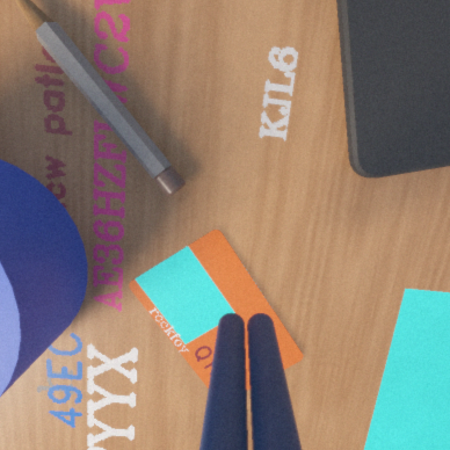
Along the tool axis, the phone sits beyond the tool tip by 3 cm.
Measured from the fingertips, the pencil is 11 cm away.
The gripper-frame move from the fingertips to the spot at pixel (107, 339) is 7 cm to the left, 3 cm down and 4 cm forward.
The sideways and vertical offset from the gripper's axis to the phone is 7 cm to the right and 10 cm up.
For alignment with the card, the direction of travel is left.
To be level with the card, the gripper must still advance 4 cm.
